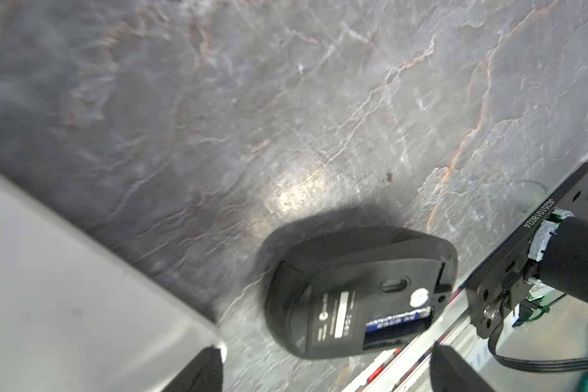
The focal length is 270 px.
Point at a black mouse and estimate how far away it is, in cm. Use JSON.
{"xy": [358, 293], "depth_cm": 11.5}
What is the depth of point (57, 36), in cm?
7.3
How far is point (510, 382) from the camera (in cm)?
32.5
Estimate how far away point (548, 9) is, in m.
0.177
